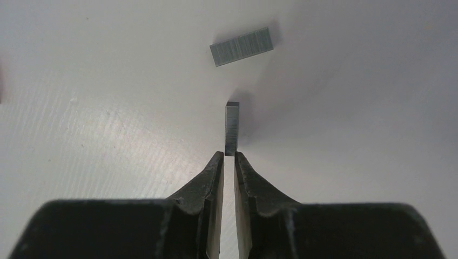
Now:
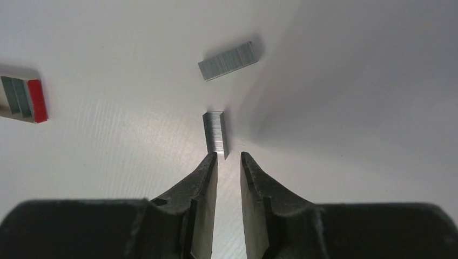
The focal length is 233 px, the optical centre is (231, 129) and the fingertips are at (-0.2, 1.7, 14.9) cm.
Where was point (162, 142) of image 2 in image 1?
[156, 134]
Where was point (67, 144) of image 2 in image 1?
[26, 136]
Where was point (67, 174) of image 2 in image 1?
[23, 172]
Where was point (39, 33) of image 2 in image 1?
out of view
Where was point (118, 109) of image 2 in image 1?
[103, 94]
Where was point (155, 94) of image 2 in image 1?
[153, 78]
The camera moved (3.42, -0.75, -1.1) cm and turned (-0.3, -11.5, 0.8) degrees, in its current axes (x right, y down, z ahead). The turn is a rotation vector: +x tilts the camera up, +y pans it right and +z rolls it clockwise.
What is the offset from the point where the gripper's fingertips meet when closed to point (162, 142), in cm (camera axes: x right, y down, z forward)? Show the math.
In image 1: (156, 134)
Lens distortion: small
Corrected for the turn = (156, 134) rotated by (0.3, 11.5, -0.8) degrees = (205, 133)
Disparity in x = 205 - 162 = 43 px
Pixels from centre = 205 - 231 = -26 px
Depth = (focal length * move right - pixels from centre * move ahead) / disparity = (233 * 3.42 - (-26) * (-1.1)) / 43 = (796.86 - 28.6) / 43 = 768.26 / 43 = 17.9 cm
Right of the camera = (x - centre x) * depth / focal length = (162 - 231) * 17.9 / 233 = -5.3 cm
Down from the camera = (y - centre y) * depth / focal length = (142 - 129) * 17.9 / 233 = 1.0 cm
From the fingertips = (right, down, depth) - fingertips = (-5.3, 1.0, 17.9) - (-0.2, 1.7, 14.9) = (-5.1, -0.7, 3.0) cm
Is that point where the fingertips would close? no
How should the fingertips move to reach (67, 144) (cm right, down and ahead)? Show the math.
In image 1: (26, 136)
Lens distortion: small
Corrected for the turn = (26, 136) rotated by (0.3, 11.5, -0.8) degrees = (97, 136)
Disparity in x = 97 - 67 = 30 px
Pixels from centre = 97 - 231 = -134 px
Depth = (focal length * move right - pixels from centre * move ahead) / disparity = (233 * 3.42 - (-134) * (-1.1)) / 30 = (796.86 - 147.4) / 30 = 649.46 / 30 = 21.6 cm
Right of the camera ~ -15.4 cm
Down from the camera ~ 1.4 cm
From the fingertips = (right, down, depth) - fingertips = (-15.4, 1.4, 21.6) - (-0.2, 1.7, 14.9) = (-15.2, -0.3, 6.7) cm
Is that point where the fingertips would close? no
